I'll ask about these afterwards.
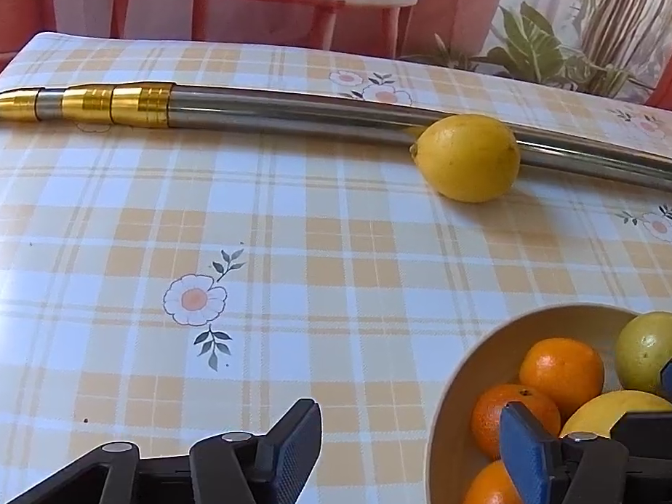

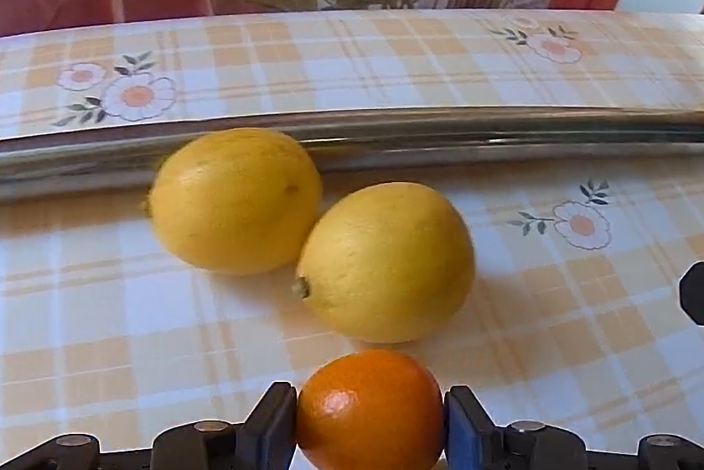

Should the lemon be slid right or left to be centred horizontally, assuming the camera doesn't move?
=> Right
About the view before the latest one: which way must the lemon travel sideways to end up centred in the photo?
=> Left
